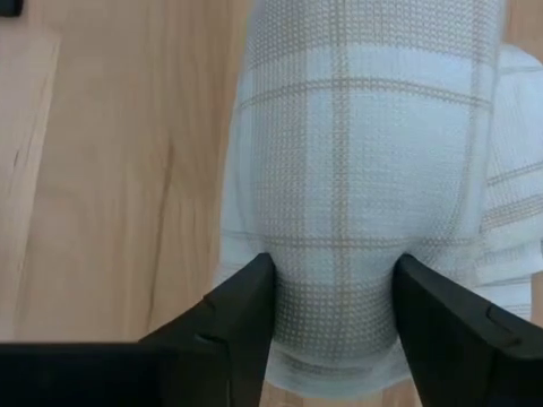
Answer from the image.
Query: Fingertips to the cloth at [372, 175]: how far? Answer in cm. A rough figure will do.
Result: Estimated at 3 cm.
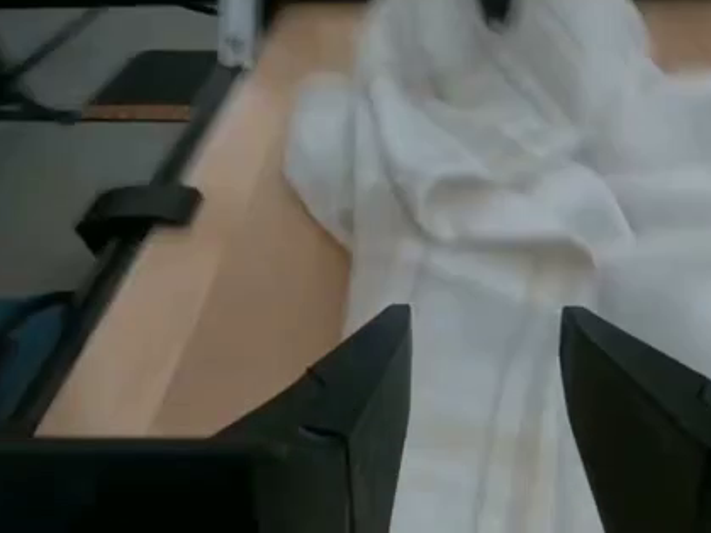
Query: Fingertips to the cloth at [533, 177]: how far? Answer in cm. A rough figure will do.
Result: Estimated at 17 cm.
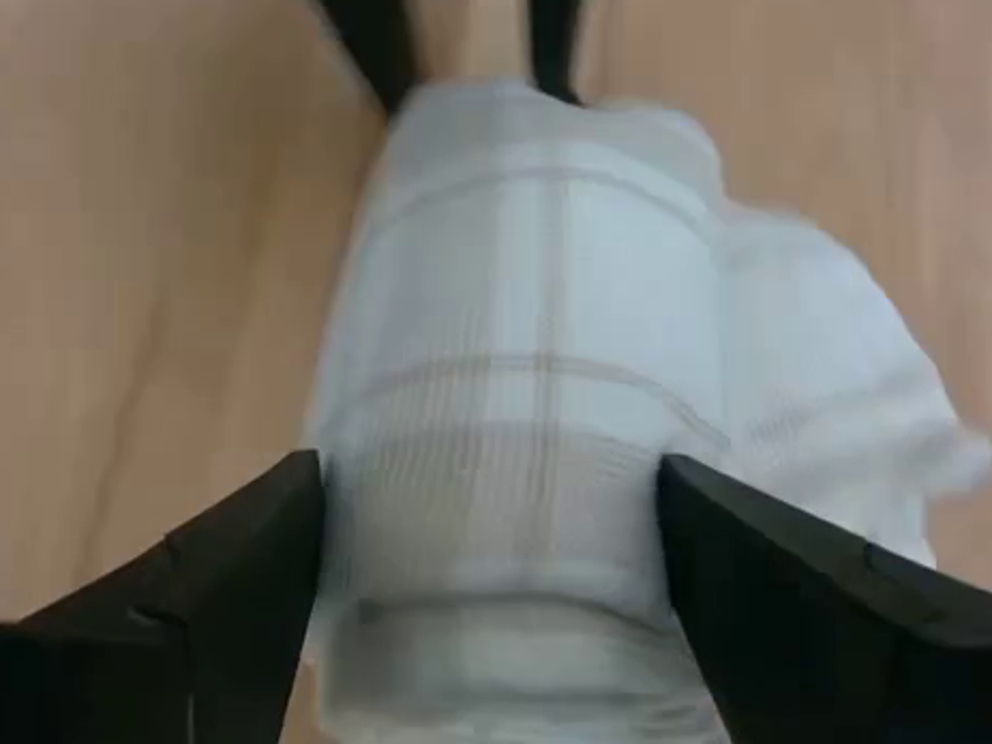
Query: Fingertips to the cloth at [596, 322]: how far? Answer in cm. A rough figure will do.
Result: Estimated at 3 cm.
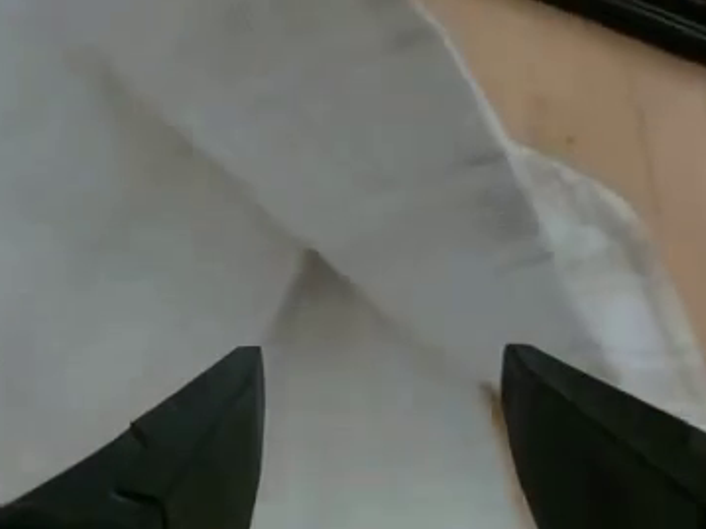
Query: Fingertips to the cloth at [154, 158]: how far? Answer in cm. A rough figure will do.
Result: Estimated at 21 cm.
